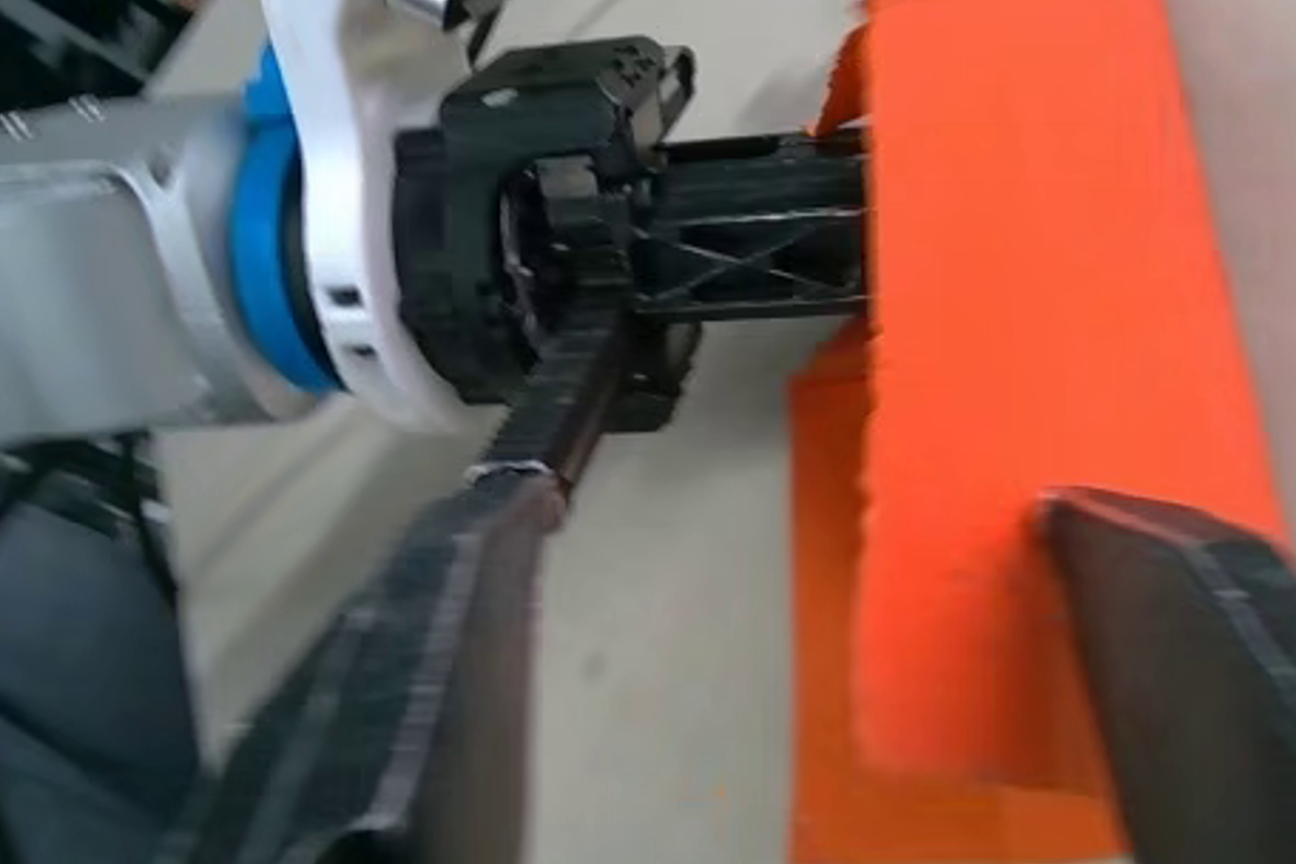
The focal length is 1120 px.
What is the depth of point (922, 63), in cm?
15.6
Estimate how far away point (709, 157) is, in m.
0.181
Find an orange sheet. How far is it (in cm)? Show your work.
Position in the image: (1055, 345)
Edge pixels: (871, 378), (1243, 362)
Span in the image = sqrt((1243 - 871)^2 + (378 - 362)^2) = 372 px
True span: about 4.2 cm
Depth = focal length * true span / span in the image = 1120 * 4.2 / 372 = 12.6 cm
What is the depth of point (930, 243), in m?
0.138
